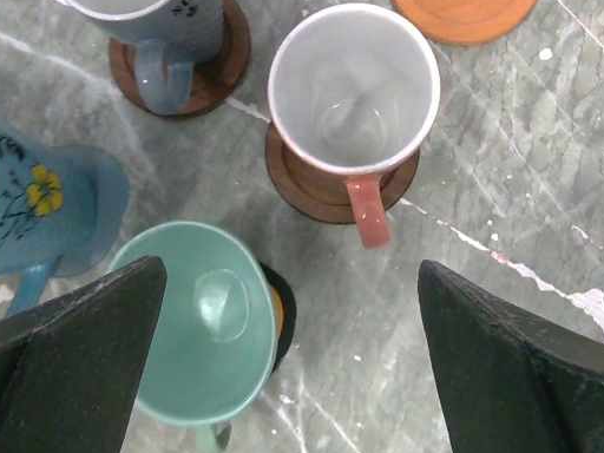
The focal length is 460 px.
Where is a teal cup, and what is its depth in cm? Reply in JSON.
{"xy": [210, 359], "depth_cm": 25.6}
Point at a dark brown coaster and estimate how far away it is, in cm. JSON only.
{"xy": [218, 76], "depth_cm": 28.0}
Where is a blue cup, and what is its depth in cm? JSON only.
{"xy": [14, 207], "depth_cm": 19.4}
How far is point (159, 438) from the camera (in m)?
0.276
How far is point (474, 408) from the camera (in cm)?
10.6
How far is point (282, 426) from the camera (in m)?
0.270
